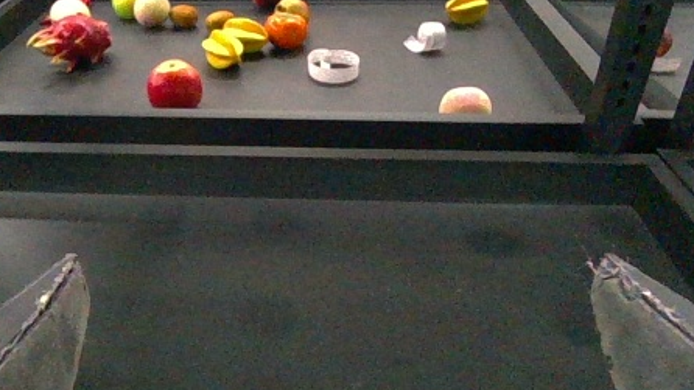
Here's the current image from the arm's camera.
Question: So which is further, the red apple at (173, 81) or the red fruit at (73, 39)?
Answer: red fruit

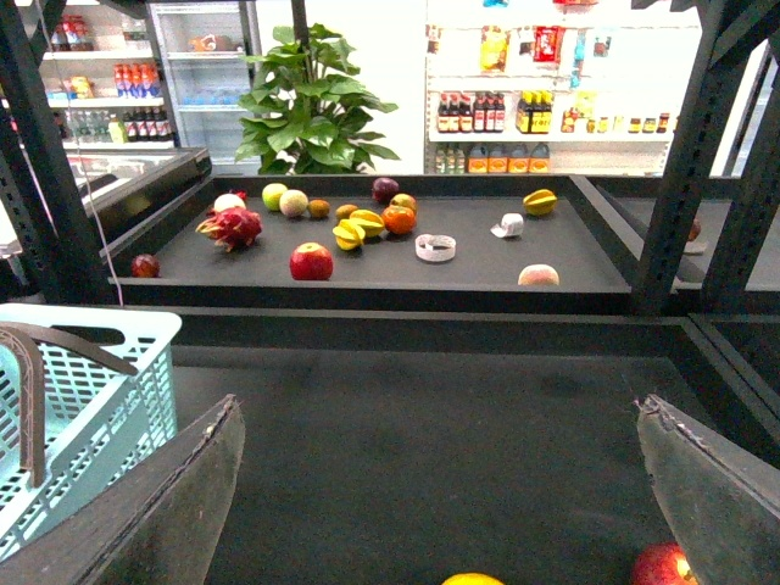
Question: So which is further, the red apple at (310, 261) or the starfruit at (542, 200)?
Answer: starfruit

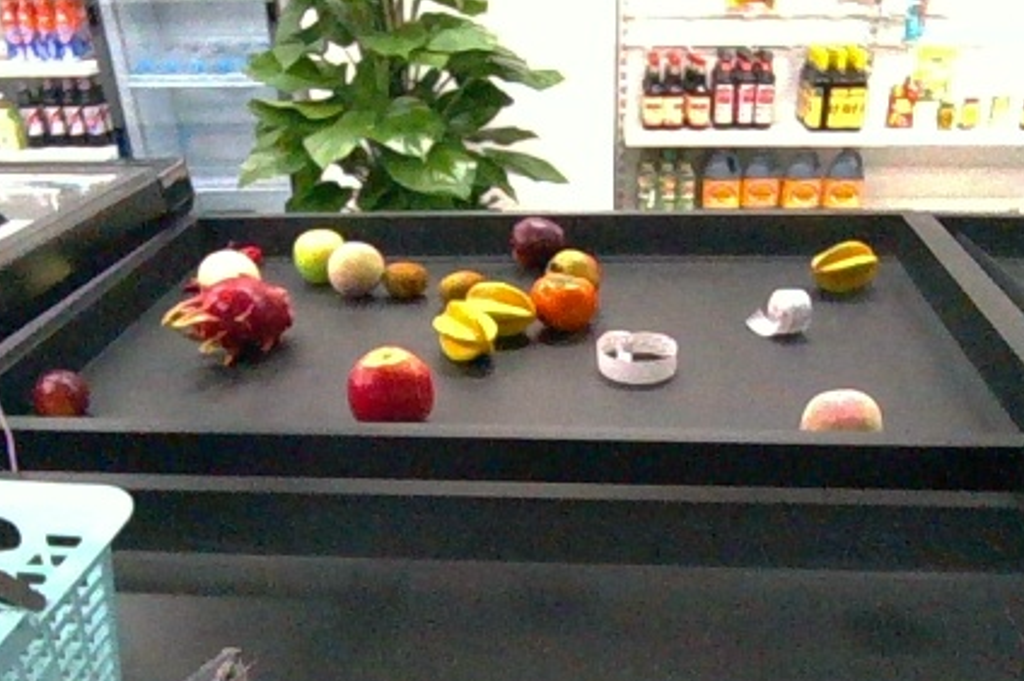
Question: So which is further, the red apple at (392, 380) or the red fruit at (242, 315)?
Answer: red fruit

